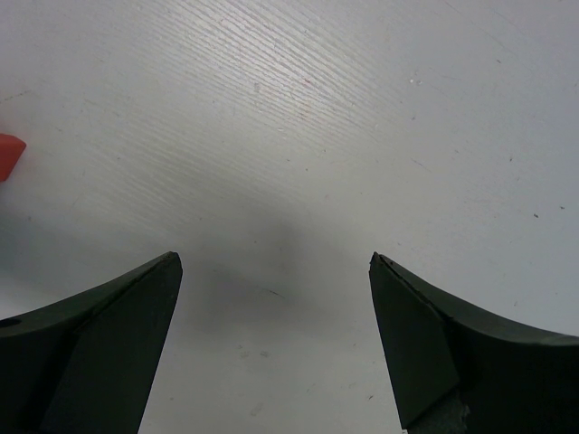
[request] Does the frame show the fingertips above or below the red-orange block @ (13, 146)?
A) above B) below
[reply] B
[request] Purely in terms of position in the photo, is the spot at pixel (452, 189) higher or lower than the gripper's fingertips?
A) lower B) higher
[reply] B
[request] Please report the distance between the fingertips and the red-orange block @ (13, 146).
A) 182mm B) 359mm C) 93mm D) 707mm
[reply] A
